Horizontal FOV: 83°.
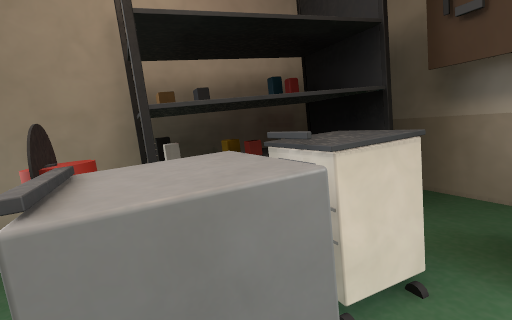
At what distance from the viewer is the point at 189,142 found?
143.81 inches

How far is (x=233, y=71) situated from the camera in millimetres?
3812

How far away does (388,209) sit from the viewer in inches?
60.01

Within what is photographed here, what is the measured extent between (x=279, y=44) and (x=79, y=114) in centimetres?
227.9

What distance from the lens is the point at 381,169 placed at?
4.858 feet

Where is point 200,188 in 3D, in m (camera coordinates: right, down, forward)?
(-0.115, 0.059, 0.602)

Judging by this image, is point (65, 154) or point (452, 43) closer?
point (452, 43)

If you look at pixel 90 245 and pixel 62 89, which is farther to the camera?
pixel 62 89

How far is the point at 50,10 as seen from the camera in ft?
9.742

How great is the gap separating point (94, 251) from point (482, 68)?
11.805ft

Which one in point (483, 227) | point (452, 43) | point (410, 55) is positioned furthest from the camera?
point (410, 55)

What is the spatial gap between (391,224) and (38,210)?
1.525 m

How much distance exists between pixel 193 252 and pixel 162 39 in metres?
2.280

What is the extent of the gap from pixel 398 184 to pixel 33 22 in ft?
11.917

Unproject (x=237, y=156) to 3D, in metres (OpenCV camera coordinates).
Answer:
(-0.069, -0.013, 1.078)

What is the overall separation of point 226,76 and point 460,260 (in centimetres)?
309.2

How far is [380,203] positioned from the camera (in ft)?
4.912

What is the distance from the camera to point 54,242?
1.576ft

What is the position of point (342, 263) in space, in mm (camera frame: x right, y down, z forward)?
(427, 511, 1432)

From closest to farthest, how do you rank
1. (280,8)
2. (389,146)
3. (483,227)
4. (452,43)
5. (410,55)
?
(389,146) < (483,227) < (452,43) < (410,55) < (280,8)

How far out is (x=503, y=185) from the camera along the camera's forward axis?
2847mm

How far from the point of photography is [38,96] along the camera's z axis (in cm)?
298.6

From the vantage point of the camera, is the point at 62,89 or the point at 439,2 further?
the point at 62,89
